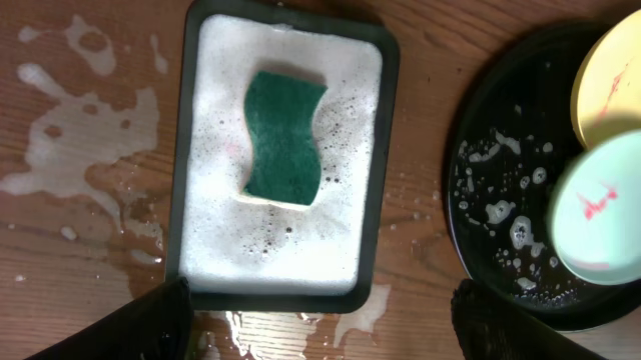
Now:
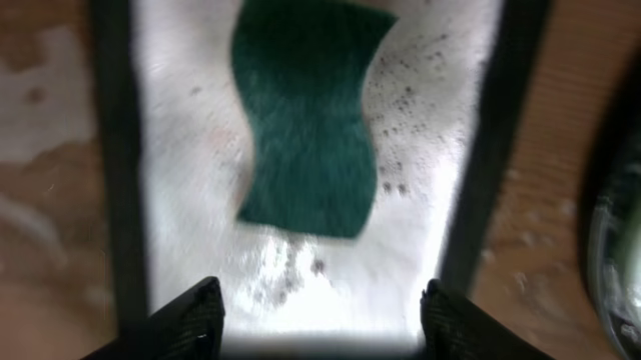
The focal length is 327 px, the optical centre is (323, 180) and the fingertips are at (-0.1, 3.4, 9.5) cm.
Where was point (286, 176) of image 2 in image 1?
[271, 167]
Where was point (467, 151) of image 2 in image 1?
[370, 158]
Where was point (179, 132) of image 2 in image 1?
[209, 145]
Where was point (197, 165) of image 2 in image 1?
[218, 164]
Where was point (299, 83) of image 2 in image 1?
[279, 117]
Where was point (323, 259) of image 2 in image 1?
[290, 226]
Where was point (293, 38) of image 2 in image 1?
[276, 96]
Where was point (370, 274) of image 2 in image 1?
[320, 237]
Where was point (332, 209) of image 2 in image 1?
[296, 185]
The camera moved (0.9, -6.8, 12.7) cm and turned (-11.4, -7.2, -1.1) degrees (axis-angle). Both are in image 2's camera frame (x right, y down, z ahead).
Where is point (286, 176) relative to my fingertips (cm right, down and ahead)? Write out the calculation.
Match in image 1: (271, 167)
Lens distortion: small
Corrected for the turn = (271, 167) rotated by (11.4, 7.2, 1.1) degrees = (313, 100)
Disparity in y = 100 - 176 = -76 px
Pixels from centre = 100 - 180 = -80 px
Depth = (focal length * move down - pixels from centre * move ahead) / disparity = (327 * (-6.8) - (-80) * 12.7) / (-76) = (-2223.6 - (-1016)) / (-76) = -1207.6 / (-76) = 15.9 cm
Right of the camera = (x - centre x) * depth / focal length = (286 - 323) * 15.9 / 327 = -1.8 cm
Down from the camera = (y - centre y) * depth / focal length = (176 - 180) * 15.9 / 327 = -0.2 cm
Offset = (right, down, depth) - fingertips = (-1.8, -0.2, 15.9) - (-0.1, 3.4, 9.5) = (-1.7, -3.6, 6.4) cm
If I closed now, would that point be between the fingertips? no
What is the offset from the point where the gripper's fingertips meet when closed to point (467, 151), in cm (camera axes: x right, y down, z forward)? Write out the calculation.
Match in image 1: (370, 158)
Lens distortion: small
Corrected for the turn = (370, 158) rotated by (11.4, 7.2, 1.1) degrees = (417, 91)
Disparity in y = 91 - 151 = -60 px
Pixels from centre = 91 - 180 = -89 px
Depth = (focal length * move down - pixels from centre * move ahead) / disparity = (327 * (-6.8) - (-89) * 12.7) / (-60) = (-2223.6 - (-1130.3)) / (-60) = -1093.3 / (-60) = 18.2 cm
Right of the camera = (x - centre x) * depth / focal length = (467 - 323) * 18.2 / 327 = 8.0 cm
Down from the camera = (y - centre y) * depth / focal length = (151 - 180) * 18.2 / 327 = -1.6 cm
Offset = (right, down, depth) - fingertips = (8.0, -1.6, 18.2) - (-0.1, 3.4, 9.5) = (8.1, -5.0, 8.7) cm
If I closed now, would that point be between the fingertips? no
